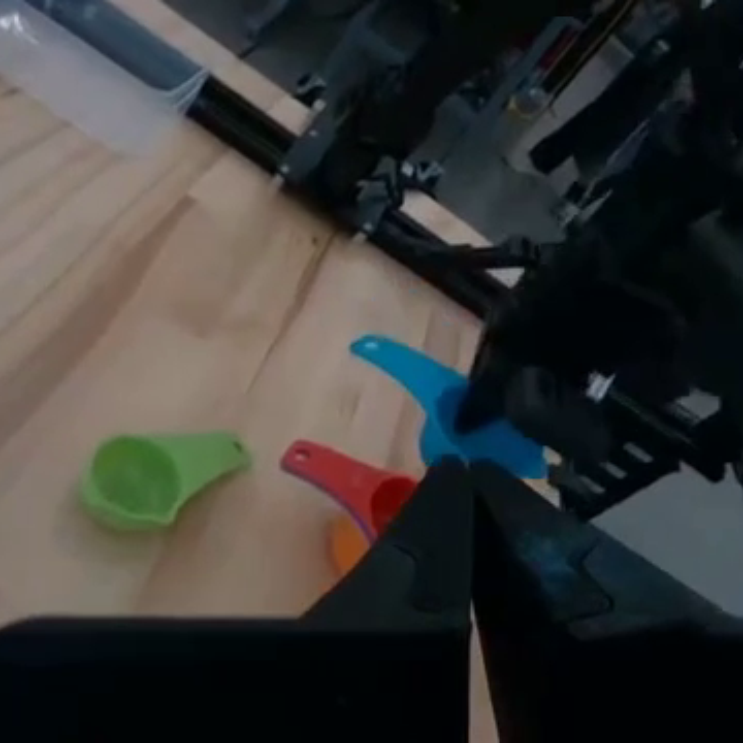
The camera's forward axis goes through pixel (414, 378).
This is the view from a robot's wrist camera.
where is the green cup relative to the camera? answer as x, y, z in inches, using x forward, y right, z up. (16.9, -6.6, -2.4)
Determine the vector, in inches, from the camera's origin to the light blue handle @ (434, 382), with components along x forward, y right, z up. (16.2, 0.5, -0.1)
